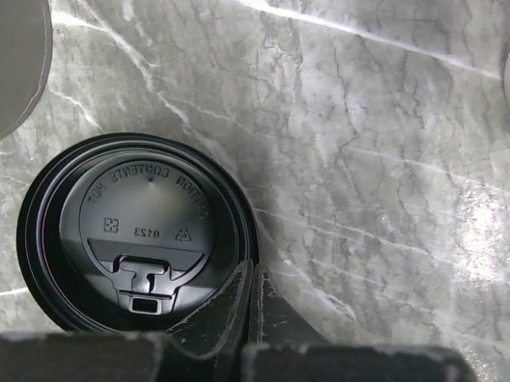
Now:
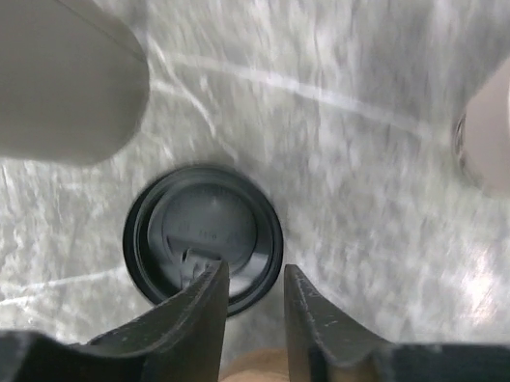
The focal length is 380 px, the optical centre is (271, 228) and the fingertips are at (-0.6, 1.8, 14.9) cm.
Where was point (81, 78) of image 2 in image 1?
out of view
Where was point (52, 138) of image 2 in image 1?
out of view
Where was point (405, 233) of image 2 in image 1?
[431, 213]
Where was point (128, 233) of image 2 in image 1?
[26, 235]
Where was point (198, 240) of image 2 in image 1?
[134, 240]
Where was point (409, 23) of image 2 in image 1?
out of view
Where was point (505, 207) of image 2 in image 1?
out of view
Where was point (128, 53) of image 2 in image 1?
out of view
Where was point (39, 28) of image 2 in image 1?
out of view
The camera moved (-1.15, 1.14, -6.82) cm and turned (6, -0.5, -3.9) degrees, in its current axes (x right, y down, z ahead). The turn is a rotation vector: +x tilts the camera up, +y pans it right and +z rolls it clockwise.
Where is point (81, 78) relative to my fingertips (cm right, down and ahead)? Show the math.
Match in image 1: out of view, so can't triangulate
Depth by eye ≈ 18.6 cm
Right of the camera = (x - centre x) × depth / focal length = (81 - 271) × 18.6 / 380 = -9.3 cm
Down from the camera = (y - centre y) × depth / focal length = (78 - 228) × 18.6 / 380 = -7.3 cm
From the fingertips = (right, down, depth) - fingertips = (-9.3, -7.3, 18.6) - (-0.6, 1.8, 14.9) = (-8.7, -9.1, 3.7) cm
Would the fingertips close on that exact spot? no
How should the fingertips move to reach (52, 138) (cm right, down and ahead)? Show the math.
Match in image 1: out of view, so can't triangulate
Depth by eye ≈ 19.6 cm
Right of the camera = (x - centre x) × depth / focal length = (52 - 271) × 19.6 / 380 = -11.3 cm
Down from the camera = (y - centre y) × depth / focal length = (138 - 228) × 19.6 / 380 = -4.6 cm
From the fingertips = (right, down, depth) - fingertips = (-11.3, -4.6, 19.6) - (-0.6, 1.8, 14.9) = (-10.7, -6.4, 4.7) cm
Would the fingertips close on that exact spot? no
